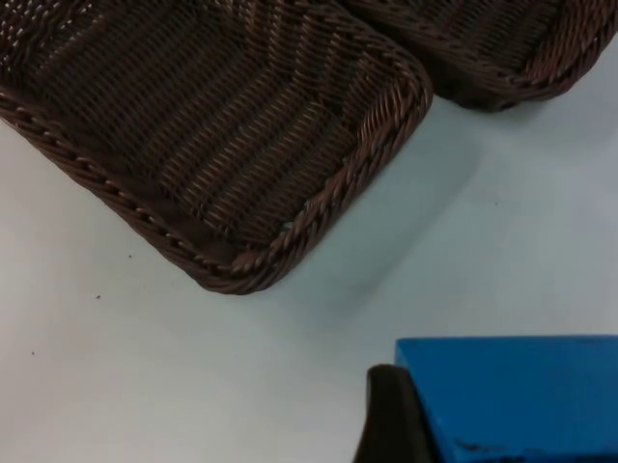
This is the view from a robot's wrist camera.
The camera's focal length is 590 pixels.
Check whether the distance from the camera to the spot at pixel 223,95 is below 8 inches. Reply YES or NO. NO
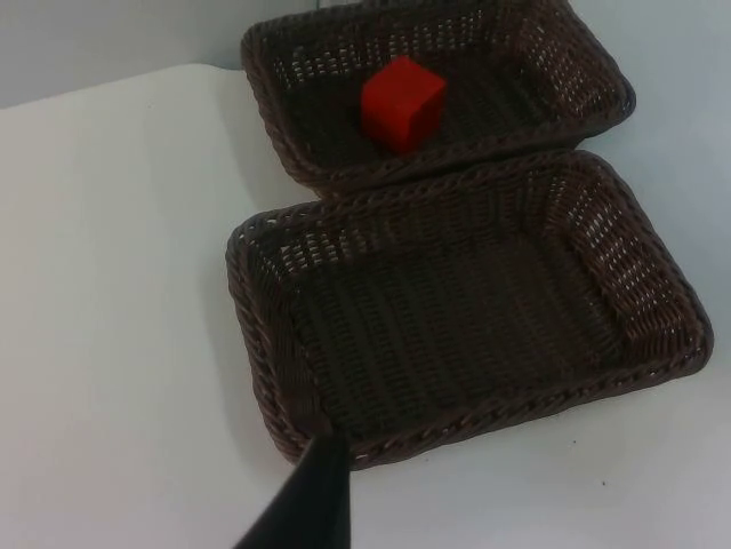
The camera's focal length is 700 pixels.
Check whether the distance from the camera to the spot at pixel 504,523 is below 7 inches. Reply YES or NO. NO
